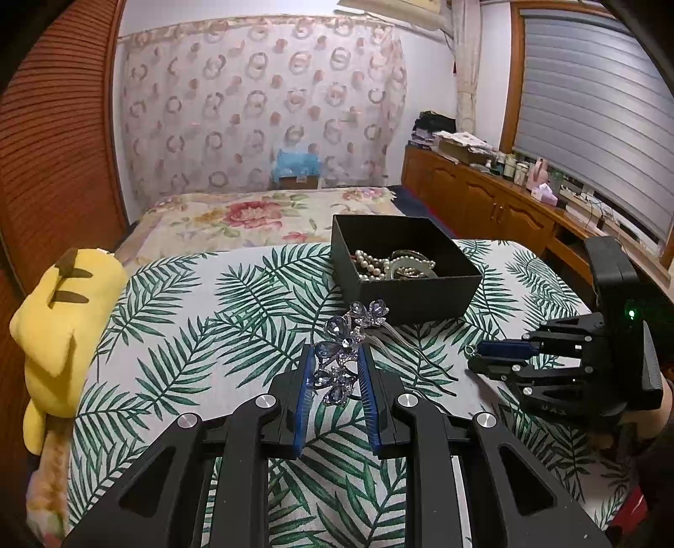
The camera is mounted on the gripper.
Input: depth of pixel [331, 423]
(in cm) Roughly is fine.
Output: 17 cm
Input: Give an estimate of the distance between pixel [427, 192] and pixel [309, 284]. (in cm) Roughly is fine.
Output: 196 cm
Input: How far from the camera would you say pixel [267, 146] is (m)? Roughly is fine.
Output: 1.76 m
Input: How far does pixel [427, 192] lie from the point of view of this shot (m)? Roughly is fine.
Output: 1.91 m
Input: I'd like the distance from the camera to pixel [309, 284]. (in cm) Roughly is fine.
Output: 28 cm
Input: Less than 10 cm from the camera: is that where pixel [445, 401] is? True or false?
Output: false
